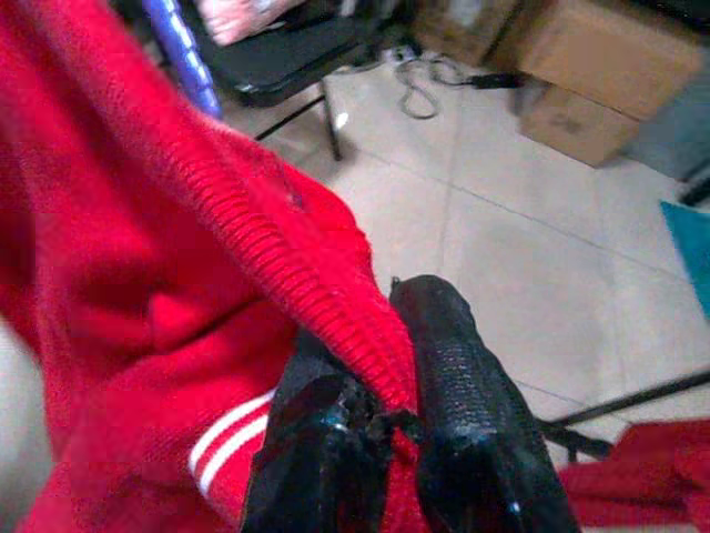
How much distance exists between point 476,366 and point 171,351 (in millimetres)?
75

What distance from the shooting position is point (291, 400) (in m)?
0.06

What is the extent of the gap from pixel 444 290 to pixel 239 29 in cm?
90.8

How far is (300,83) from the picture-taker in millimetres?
864

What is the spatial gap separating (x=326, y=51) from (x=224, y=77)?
21.4 cm

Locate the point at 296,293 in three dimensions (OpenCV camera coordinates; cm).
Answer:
(-0.8, 0.5, 6.4)

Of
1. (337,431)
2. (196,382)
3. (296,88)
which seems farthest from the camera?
(296,88)

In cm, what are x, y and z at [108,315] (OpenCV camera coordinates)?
(-6.3, 1.4, 11.4)

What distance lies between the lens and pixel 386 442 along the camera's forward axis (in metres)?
0.06

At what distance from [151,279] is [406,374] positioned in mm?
76

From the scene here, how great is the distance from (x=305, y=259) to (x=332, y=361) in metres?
0.01

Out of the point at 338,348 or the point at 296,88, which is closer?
the point at 338,348

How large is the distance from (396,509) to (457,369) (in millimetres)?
25

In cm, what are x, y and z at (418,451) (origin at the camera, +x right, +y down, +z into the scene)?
(0.8, 2.5, 6.0)

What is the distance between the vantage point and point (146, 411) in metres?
0.10

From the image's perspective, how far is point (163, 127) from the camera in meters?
0.07

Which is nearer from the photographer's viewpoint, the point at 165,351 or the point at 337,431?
the point at 337,431

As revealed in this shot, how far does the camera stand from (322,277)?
2.57 inches

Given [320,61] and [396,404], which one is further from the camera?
[320,61]

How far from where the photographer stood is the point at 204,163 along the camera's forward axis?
0.07 m

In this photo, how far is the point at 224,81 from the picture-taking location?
0.81 m

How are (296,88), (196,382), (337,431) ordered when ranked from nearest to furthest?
(337,431) → (196,382) → (296,88)

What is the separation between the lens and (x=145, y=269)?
11.2cm
